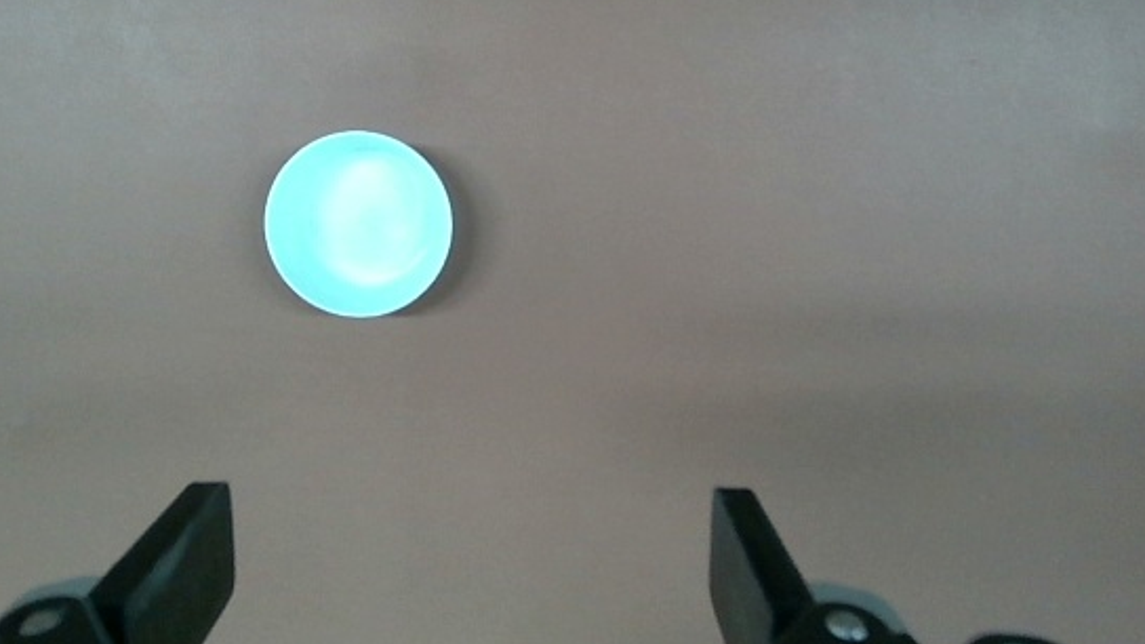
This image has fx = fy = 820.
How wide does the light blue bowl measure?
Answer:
Approximately 12.3 cm.
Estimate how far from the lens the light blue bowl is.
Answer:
It's about 55.3 cm away.
